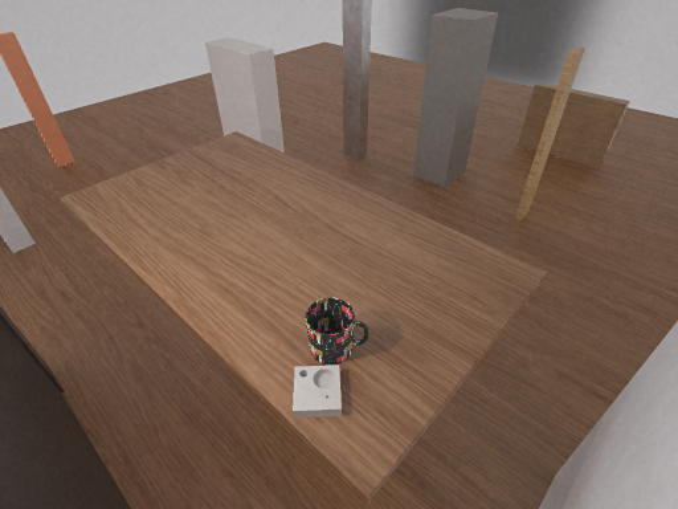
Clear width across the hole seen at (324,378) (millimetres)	43
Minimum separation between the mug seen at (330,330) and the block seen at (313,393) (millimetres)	15
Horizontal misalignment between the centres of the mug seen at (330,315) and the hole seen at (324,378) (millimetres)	93
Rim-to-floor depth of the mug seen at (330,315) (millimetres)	98
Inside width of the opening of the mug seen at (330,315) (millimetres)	94
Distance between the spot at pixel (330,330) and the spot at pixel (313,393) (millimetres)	169
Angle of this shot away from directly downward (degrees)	50
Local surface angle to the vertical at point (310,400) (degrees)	90
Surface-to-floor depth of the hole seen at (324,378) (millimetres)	14
